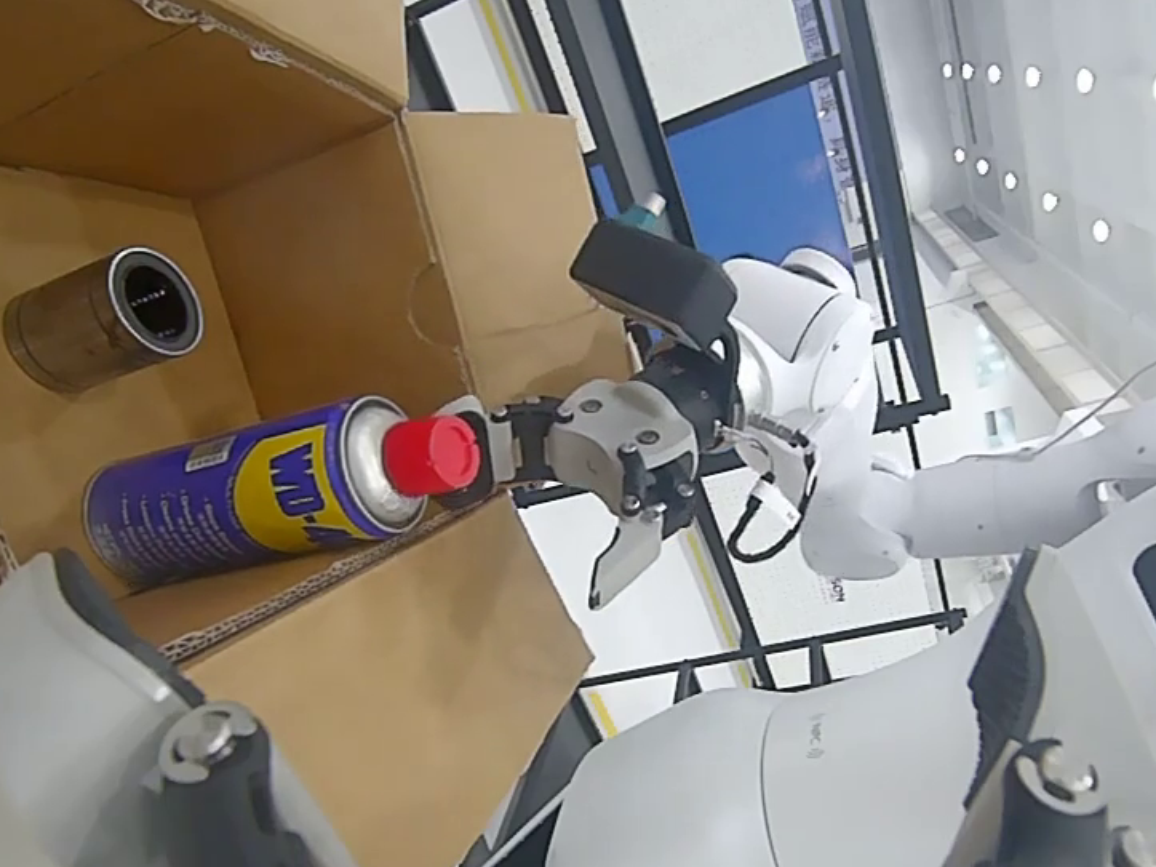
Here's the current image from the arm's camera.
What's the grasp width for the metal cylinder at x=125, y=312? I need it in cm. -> 5.0 cm
